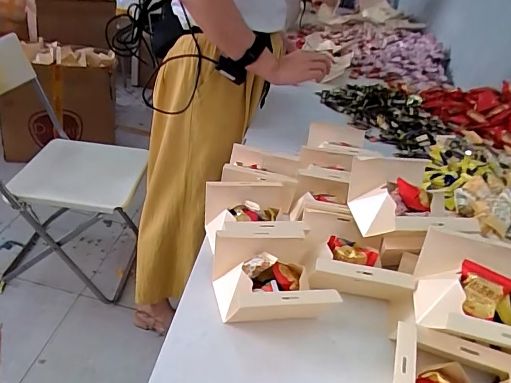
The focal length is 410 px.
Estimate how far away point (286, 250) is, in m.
0.51
